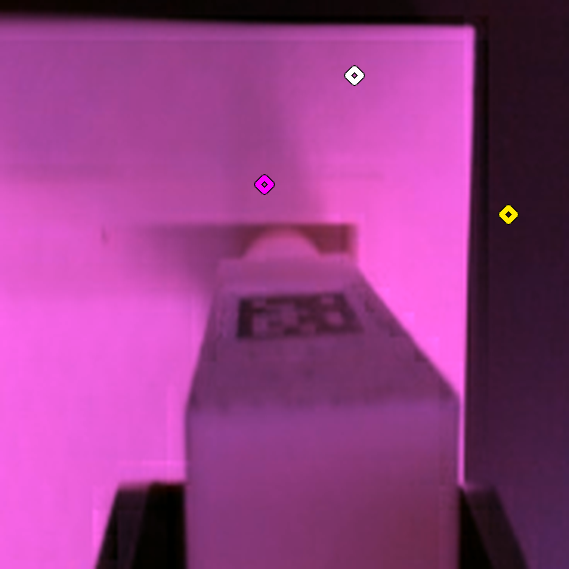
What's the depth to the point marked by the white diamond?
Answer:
117 mm
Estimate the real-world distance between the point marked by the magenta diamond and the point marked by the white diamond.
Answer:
26 mm
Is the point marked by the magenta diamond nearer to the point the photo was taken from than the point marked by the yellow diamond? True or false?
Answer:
True
